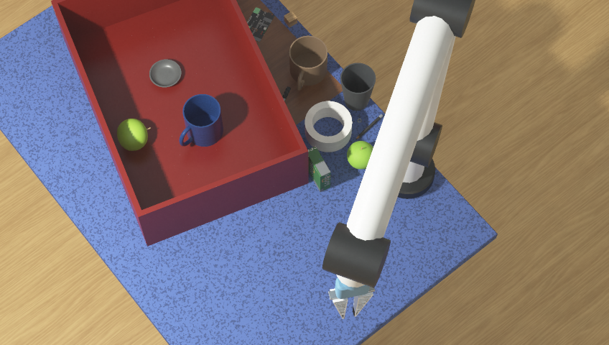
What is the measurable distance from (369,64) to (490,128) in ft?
1.449

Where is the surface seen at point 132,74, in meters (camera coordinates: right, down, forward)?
(-0.418, -0.238, 3.086)

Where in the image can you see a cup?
(357, 85)

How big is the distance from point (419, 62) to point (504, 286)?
1465 millimetres

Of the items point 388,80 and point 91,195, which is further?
point 388,80

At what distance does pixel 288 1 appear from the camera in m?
4.193

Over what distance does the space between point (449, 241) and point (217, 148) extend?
1.927 ft

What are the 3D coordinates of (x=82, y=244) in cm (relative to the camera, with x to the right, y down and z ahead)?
(-67.0, 21.8, 383.0)

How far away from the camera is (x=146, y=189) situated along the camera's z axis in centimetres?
295.6

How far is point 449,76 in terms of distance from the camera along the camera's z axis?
13.346 ft

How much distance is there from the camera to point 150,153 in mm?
2995

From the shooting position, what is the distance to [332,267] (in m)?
2.447

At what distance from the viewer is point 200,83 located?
10.088ft

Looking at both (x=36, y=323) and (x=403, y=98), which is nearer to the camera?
(x=403, y=98)

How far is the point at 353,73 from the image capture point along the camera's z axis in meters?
3.005

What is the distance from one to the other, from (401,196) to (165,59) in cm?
67.5

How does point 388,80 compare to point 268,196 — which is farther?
point 388,80

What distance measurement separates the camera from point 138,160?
2.988m
